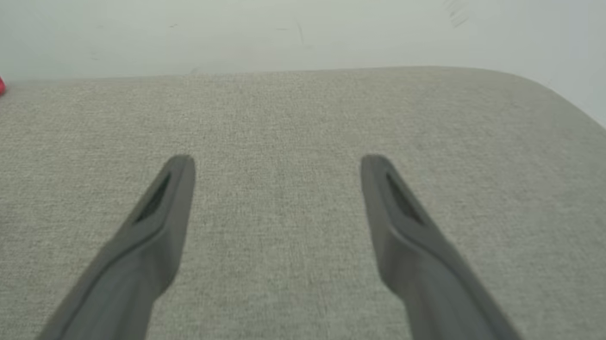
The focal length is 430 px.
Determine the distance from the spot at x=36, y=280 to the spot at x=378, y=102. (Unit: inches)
~10.0 in
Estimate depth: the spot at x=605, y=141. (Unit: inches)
~12.4 in
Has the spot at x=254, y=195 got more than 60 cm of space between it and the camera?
no
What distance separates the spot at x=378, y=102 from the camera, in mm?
~330 mm
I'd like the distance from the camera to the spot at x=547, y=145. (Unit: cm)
~29.8 cm
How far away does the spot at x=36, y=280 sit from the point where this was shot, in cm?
~18.3 cm
